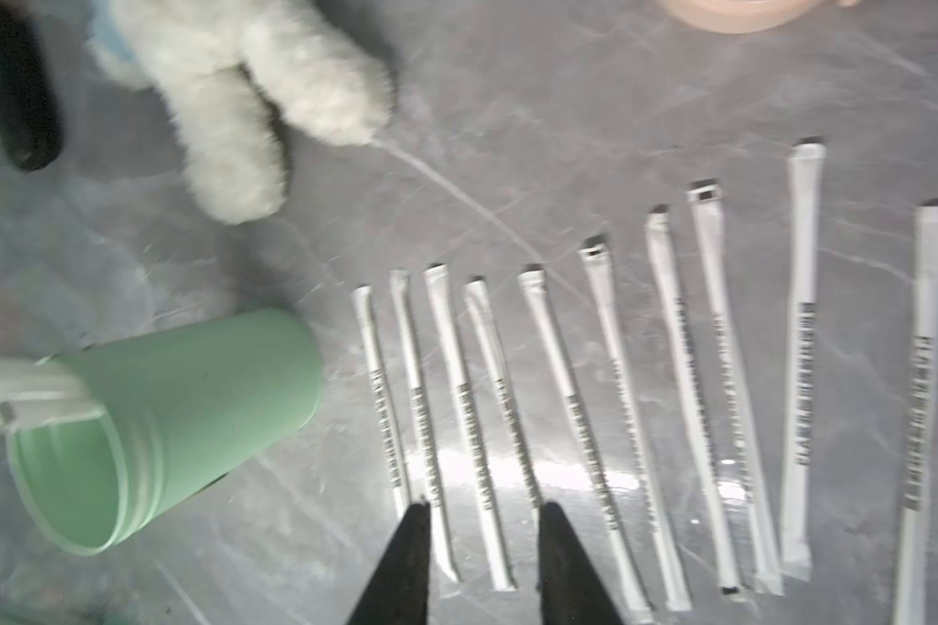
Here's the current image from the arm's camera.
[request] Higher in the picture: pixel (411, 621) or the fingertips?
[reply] In the picture, the fingertips appear higher than pixel (411, 621).
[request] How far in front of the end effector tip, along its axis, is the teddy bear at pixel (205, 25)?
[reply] 25.7 centimetres or so.
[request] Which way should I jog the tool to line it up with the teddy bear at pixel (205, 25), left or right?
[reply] Should be left.
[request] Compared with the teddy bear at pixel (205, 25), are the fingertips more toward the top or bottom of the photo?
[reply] The fingertips are closer to the bottom edge than the teddy bear at pixel (205, 25).
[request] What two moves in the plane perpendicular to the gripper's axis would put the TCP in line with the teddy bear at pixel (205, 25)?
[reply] The gripper should go 17.0 centimetres to the left and 9.2 centimetres up.
